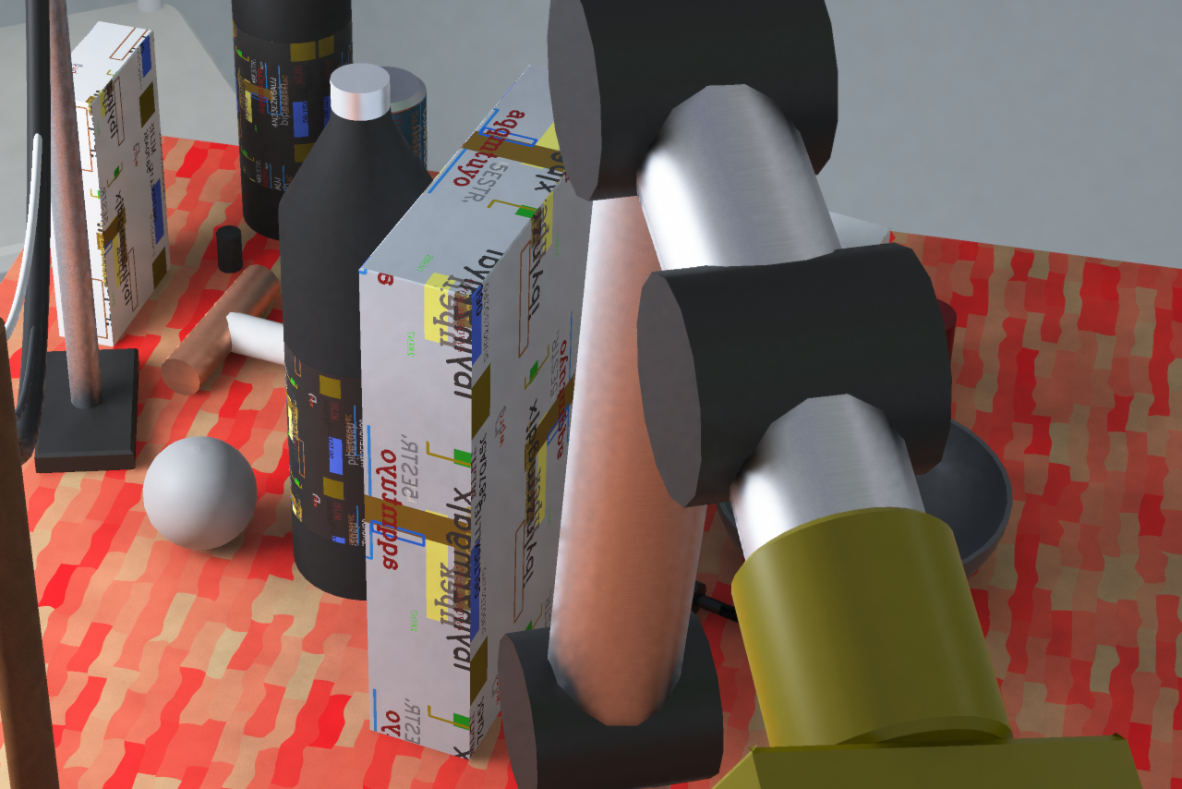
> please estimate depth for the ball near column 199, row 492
about 1.55 meters
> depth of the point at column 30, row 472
about 1.64 meters
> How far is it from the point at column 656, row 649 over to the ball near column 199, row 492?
about 0.43 meters
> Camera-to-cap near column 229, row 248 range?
about 1.80 meters
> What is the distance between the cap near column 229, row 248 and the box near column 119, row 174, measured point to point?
about 0.12 meters
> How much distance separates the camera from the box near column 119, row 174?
about 1.70 meters
